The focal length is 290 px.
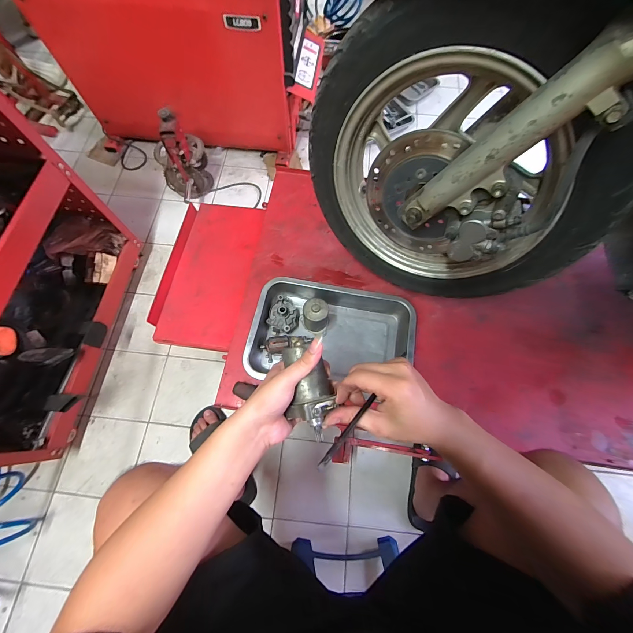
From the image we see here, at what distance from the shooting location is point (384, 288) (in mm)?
624

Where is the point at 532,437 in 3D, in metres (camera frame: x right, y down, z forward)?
(0.393, 0.221, 0.521)

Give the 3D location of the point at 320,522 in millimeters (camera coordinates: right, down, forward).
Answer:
(10, 534, 743)

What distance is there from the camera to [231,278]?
63.8 cm

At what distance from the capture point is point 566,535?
0.270 meters

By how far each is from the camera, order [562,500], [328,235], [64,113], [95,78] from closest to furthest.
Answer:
[562,500] < [328,235] < [95,78] < [64,113]

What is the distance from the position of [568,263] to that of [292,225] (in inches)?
20.06

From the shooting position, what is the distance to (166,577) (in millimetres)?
272

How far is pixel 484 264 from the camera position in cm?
46.6

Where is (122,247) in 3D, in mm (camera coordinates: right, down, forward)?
(-598, -213, 885)

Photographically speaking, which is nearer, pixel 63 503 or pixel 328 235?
pixel 328 235

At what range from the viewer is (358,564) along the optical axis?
69.3 centimetres

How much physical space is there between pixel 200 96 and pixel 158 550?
4.465 ft

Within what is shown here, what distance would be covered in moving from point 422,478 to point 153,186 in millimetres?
1328

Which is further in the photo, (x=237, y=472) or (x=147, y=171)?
(x=147, y=171)

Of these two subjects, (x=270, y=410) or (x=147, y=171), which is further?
(x=147, y=171)

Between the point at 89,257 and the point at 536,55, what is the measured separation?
3.388 ft

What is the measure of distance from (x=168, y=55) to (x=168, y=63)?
0.080 feet

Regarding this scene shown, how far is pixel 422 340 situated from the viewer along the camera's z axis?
0.595 metres

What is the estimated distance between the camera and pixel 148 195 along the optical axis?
1095 millimetres

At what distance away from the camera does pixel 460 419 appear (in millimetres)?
315

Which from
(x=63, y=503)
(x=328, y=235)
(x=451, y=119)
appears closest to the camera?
(x=451, y=119)

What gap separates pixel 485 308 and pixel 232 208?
61.9 centimetres
